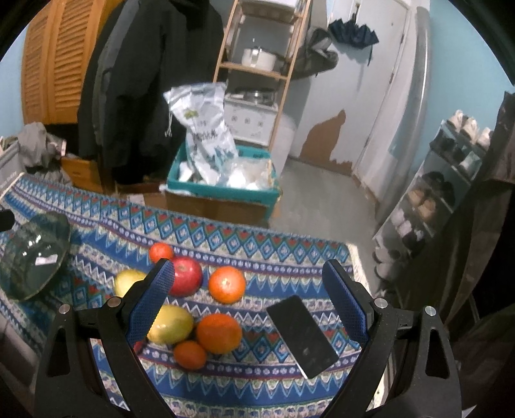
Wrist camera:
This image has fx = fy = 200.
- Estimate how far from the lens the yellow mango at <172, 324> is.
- about 220 mm
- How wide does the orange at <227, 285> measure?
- about 63 mm
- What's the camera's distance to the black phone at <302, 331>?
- about 288 mm
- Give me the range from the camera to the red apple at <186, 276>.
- about 286 mm
